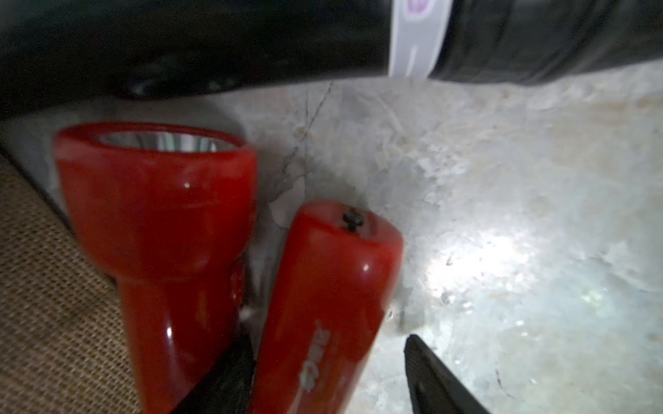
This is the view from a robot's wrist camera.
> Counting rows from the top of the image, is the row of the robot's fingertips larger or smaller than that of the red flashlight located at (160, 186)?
The row number is larger for the robot's fingertips.
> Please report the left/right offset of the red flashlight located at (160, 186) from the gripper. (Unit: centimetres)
About 3.8 cm to the left.
